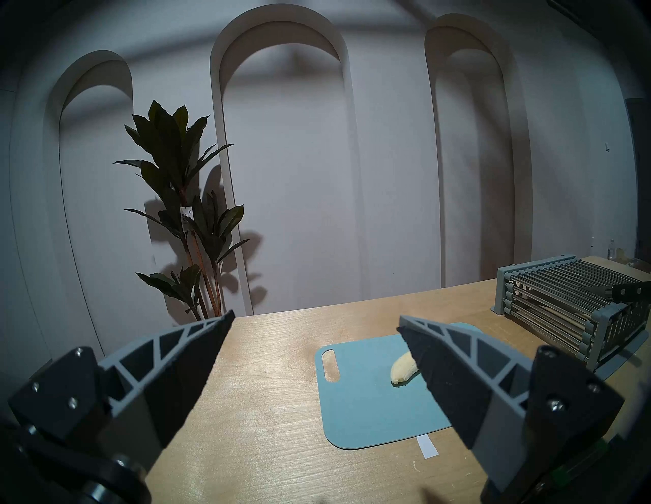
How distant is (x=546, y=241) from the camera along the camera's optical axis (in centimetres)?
166.4

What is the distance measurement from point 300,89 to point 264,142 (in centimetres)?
41.5

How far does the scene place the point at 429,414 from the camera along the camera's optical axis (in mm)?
255

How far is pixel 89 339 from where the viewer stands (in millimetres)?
1626

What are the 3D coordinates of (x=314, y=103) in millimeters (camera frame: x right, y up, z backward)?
(-33, 945, -1521)

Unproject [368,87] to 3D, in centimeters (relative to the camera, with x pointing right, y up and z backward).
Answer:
(28.5, 95.2, -135.4)

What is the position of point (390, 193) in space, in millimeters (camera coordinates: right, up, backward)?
(435, 347, -1483)

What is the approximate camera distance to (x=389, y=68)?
1.343 metres

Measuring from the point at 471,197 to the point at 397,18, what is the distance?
1.309 m

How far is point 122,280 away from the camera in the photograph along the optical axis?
1.604 meters

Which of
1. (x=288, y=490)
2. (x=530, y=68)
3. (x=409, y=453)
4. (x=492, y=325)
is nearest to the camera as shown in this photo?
(x=288, y=490)

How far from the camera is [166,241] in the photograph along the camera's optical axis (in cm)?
140.5

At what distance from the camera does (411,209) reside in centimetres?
151.4

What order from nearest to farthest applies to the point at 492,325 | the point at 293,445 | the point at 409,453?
the point at 409,453, the point at 293,445, the point at 492,325

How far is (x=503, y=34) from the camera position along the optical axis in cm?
134.9

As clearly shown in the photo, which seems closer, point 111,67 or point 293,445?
point 293,445

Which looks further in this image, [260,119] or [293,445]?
[260,119]

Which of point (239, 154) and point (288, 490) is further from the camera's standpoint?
point (239, 154)

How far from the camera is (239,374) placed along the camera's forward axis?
36.3cm

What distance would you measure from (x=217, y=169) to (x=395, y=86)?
3.776ft

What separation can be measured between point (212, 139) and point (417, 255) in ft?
4.659

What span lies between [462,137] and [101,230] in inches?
104.50

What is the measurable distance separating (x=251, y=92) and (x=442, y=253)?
68.15 inches
